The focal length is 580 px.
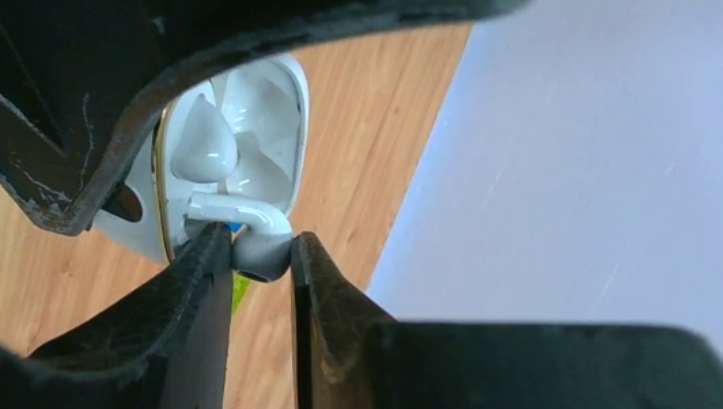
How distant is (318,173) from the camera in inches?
21.76

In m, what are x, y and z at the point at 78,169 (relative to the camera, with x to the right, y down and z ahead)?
(-0.050, -0.006, 0.097)

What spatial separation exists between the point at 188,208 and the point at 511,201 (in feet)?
1.947

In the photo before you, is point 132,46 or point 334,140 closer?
point 132,46

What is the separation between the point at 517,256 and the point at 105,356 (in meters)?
0.652

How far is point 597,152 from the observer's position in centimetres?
63.8

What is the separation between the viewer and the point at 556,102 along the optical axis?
25.76 inches

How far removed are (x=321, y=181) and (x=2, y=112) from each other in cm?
47.0

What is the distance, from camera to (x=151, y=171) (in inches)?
4.22

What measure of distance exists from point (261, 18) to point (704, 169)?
25.10 inches

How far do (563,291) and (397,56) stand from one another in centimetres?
31.0

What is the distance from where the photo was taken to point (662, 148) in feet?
2.000

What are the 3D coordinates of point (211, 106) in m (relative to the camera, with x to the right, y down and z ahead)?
(-0.030, -0.019, 0.112)

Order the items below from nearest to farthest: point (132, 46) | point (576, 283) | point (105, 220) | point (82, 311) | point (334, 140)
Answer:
1. point (132, 46)
2. point (105, 220)
3. point (82, 311)
4. point (334, 140)
5. point (576, 283)

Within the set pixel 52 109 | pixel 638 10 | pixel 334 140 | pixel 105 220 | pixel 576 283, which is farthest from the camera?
pixel 576 283

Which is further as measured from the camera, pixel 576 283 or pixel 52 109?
pixel 576 283

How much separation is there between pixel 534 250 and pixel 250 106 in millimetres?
591

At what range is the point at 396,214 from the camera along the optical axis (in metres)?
0.733

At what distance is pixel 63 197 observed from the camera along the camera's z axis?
0.354 feet

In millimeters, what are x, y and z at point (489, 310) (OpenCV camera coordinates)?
(144, 120, 705)

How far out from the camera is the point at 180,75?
0.059 m

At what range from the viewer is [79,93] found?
8.0 centimetres

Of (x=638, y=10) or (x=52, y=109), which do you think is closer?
(x=52, y=109)
